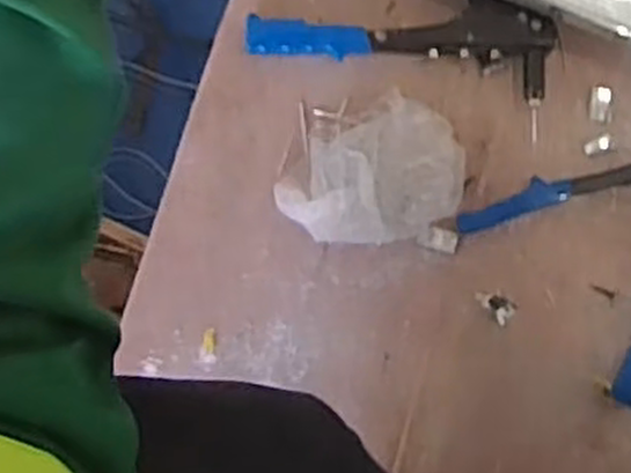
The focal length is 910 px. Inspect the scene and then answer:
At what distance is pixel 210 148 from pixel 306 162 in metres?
0.074

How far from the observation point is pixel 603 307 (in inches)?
28.75

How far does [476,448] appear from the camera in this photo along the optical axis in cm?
71.4

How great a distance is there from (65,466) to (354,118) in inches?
19.65

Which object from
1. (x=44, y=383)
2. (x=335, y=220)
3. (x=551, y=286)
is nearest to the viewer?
(x=44, y=383)

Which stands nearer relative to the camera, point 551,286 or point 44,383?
point 44,383

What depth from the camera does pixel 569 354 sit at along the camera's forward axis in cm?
72.6

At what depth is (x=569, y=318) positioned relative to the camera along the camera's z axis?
2.393 feet

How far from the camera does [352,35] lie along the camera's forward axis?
28.93 inches

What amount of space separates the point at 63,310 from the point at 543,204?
20.06 inches

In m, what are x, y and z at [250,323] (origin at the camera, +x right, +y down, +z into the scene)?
(-0.050, 0.068, 0.722)

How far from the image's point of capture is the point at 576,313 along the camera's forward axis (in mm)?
730

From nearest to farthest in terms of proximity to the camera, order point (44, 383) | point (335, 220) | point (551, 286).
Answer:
point (44, 383) < point (335, 220) < point (551, 286)

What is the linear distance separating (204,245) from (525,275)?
25.8 cm

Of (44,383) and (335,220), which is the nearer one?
(44,383)

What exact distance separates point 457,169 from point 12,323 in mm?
463

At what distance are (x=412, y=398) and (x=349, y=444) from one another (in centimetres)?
26.9

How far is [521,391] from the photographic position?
2.368ft

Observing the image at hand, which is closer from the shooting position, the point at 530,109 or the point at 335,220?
the point at 335,220

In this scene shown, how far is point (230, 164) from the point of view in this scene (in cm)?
72.7

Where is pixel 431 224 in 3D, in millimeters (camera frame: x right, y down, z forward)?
(92, -9, 715)

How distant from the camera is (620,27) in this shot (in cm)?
72.7

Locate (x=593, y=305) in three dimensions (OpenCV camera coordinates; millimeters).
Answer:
(230, 57, 731)
